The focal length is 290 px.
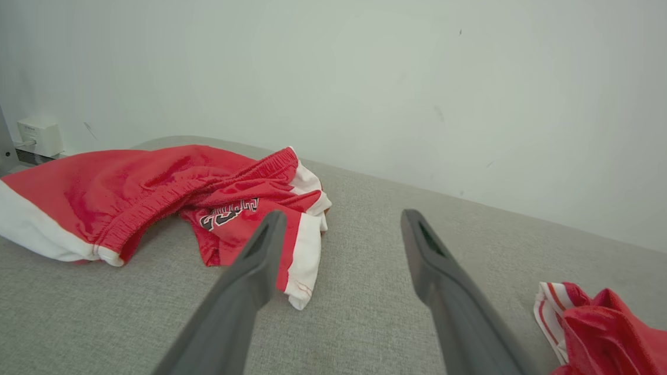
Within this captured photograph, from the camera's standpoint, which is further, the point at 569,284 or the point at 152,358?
the point at 569,284

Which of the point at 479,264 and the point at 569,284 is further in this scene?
the point at 479,264

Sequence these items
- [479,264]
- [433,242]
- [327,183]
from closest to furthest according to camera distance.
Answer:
[433,242], [479,264], [327,183]

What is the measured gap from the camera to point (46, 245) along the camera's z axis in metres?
0.190

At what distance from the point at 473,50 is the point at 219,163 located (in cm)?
54.8

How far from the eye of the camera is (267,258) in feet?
0.275

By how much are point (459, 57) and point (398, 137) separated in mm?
209

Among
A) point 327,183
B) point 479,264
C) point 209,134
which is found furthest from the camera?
point 209,134

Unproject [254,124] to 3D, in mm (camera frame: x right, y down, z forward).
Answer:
(-194, -153, 703)

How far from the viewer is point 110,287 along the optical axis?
19.9cm

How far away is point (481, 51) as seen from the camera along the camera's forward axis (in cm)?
57.1

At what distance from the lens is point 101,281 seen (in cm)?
20.1

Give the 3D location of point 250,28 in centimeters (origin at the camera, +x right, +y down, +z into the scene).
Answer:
(-17.6, -33.7, 59.4)

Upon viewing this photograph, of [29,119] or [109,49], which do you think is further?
[29,119]

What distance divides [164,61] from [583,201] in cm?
107.9

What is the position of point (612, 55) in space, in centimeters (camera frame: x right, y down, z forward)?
(56.7, -26.8, 54.3)

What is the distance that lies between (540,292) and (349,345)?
0.179 m

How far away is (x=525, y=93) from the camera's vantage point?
1.972 feet

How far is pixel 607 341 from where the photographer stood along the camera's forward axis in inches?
6.64

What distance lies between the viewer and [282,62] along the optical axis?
622mm

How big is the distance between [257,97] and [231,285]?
657 millimetres

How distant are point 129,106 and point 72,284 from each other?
673 mm

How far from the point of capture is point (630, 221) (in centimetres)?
72.5
